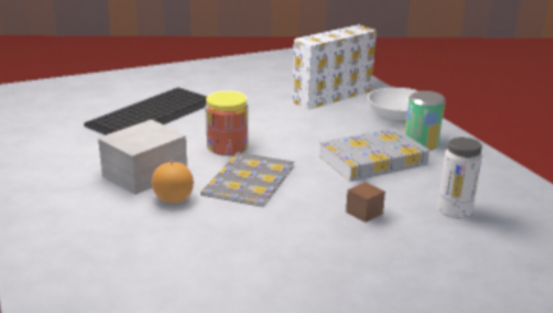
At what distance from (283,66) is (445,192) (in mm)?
866

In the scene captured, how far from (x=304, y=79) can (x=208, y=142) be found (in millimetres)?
333

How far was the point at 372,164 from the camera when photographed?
141.8 cm

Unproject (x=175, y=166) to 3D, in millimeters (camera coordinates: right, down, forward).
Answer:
(-182, 18, 1299)

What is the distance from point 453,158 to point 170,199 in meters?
0.499

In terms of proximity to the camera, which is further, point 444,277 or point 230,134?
point 230,134

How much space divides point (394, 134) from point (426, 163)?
3.96 inches

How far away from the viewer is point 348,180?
1415mm

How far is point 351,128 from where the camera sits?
64.86 inches

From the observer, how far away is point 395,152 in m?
1.457

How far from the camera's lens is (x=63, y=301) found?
1.048 m

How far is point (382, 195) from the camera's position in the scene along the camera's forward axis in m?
1.275

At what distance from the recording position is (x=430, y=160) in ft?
4.935

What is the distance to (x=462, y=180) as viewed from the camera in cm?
125.2

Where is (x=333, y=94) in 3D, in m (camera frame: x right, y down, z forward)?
(0.139, -0.149, 1.776)

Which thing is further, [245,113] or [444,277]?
[245,113]
